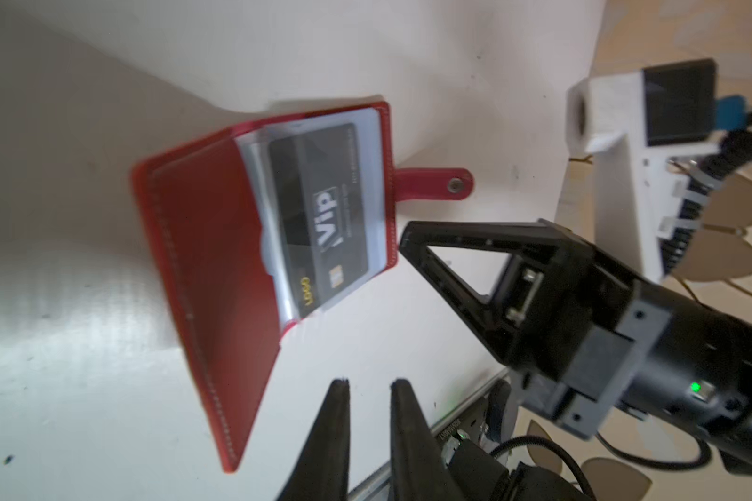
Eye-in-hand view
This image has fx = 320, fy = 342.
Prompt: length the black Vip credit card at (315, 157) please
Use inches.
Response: ~3.5 inches

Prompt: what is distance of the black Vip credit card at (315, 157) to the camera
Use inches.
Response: ~6.1 inches

